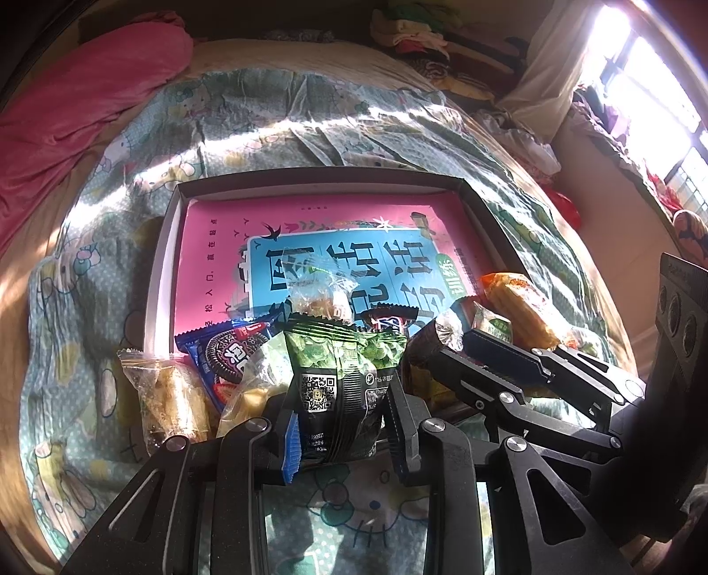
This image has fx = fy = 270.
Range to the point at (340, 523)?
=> Estimated at 130 mm.
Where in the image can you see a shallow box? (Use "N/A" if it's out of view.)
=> (310, 179)
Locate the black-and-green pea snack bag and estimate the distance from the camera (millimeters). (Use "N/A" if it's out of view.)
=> (343, 376), 91 mm
